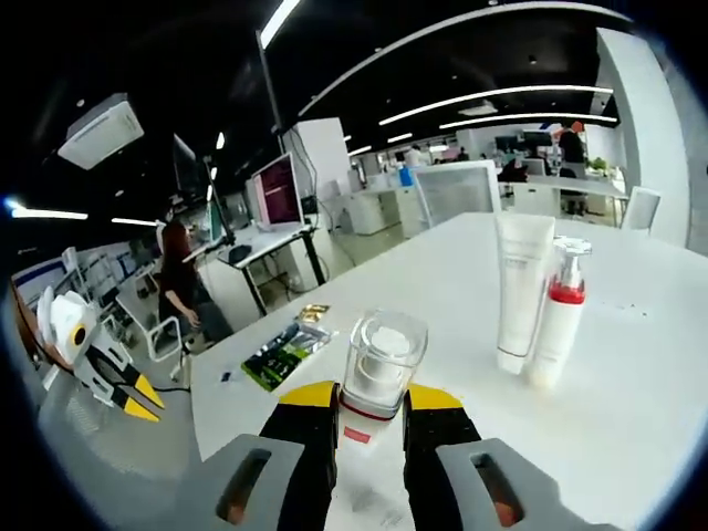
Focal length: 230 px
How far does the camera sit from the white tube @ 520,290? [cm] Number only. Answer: 18
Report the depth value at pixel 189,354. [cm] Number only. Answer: 126
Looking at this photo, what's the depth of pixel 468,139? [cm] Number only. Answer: 465
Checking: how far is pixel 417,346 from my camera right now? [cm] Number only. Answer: 9
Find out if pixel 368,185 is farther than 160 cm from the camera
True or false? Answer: True.
